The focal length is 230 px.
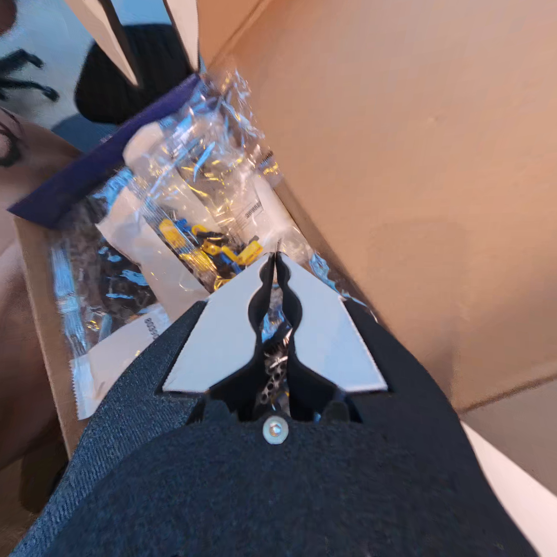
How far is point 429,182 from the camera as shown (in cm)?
13.2

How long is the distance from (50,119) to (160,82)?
200.8cm

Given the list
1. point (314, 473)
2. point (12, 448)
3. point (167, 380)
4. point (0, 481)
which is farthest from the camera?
point (0, 481)

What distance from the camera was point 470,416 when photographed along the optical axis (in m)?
0.119

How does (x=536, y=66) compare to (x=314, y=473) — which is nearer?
(x=314, y=473)

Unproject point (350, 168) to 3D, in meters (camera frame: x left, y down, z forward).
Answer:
(-0.046, -0.071, 0.151)

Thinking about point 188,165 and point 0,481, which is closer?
point 188,165

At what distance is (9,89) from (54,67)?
37.4 centimetres

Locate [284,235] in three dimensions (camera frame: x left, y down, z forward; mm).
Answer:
(-4, -31, 169)

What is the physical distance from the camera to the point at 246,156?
184 millimetres

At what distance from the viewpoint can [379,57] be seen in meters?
0.146

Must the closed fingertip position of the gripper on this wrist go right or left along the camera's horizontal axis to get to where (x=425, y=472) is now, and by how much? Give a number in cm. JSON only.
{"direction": "right", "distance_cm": 2.8}

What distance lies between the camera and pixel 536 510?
81 mm

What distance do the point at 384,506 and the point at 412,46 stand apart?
0.693 feet

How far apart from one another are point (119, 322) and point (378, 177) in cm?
22.5

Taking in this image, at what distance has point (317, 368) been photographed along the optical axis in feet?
0.227

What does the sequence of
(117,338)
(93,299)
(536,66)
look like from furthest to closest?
(93,299) → (117,338) → (536,66)

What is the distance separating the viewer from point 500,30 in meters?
0.120

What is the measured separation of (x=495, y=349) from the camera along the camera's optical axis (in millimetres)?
117

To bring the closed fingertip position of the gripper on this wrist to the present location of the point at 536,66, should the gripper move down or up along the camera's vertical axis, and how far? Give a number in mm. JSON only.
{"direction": "up", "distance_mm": 89}

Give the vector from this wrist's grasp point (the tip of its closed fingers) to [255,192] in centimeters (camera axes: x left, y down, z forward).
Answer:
(1.7, -5.0, 2.4)

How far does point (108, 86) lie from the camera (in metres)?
0.294

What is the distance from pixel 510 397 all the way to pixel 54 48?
2.848 metres

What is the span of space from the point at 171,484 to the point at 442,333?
0.137 metres

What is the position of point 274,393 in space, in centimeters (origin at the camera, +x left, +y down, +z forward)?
(0.2, 7.7, 15.6)

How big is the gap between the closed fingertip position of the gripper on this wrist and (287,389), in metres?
0.089

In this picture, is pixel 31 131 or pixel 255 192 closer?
pixel 255 192
